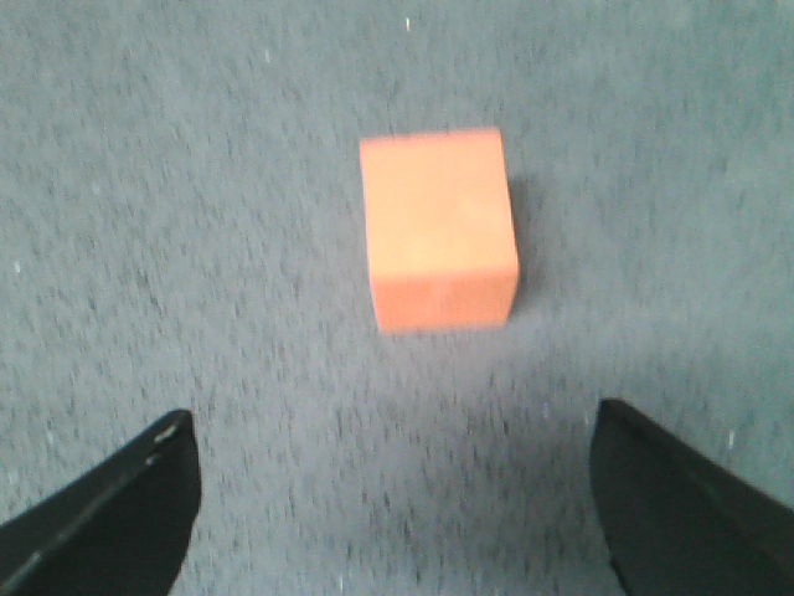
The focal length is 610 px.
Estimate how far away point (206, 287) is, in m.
0.302
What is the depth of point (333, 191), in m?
0.323
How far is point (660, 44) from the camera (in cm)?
35.5
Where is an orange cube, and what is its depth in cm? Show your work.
Pixel: (442, 253)
Endpoints: (367, 236), (511, 225)
Apparent span = √((511 − 367)² + (236 − 225)²) = 144 px
Physical span ≈ 5.7 cm
Depth = focal length × physical span / apparent span = 610 × 5.7 / 144 = 24.1 cm
